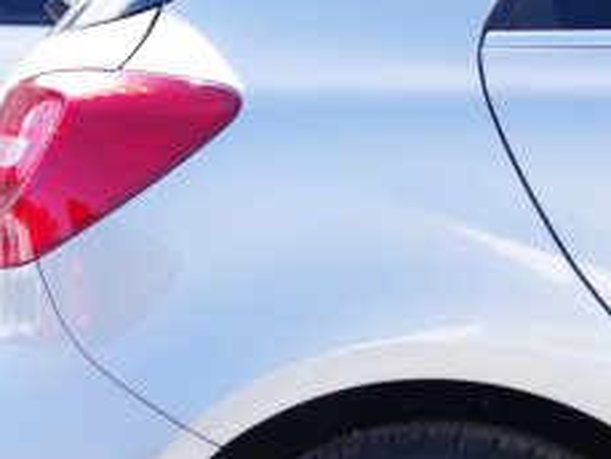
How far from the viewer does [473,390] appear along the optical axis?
3.57m

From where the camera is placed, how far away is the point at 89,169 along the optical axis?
3579 mm

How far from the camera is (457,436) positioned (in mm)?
3546

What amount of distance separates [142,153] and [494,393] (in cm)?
52

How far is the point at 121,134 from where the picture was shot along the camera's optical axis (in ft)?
11.7

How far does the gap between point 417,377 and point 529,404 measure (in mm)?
193

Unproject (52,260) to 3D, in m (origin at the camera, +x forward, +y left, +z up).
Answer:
(3.59, 0.31, -0.04)

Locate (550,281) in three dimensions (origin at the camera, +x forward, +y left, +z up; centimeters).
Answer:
(346, -29, -6)

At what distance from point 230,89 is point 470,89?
292 millimetres

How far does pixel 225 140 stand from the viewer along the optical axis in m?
3.55

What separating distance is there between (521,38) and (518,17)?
0.03 metres

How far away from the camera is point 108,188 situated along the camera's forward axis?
3.56 m

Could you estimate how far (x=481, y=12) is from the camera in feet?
11.8

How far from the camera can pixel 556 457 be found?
3.54 meters

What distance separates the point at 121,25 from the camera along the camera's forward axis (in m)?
3.73

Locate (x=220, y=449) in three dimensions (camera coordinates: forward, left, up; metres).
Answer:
(3.50, 0.10, -0.26)
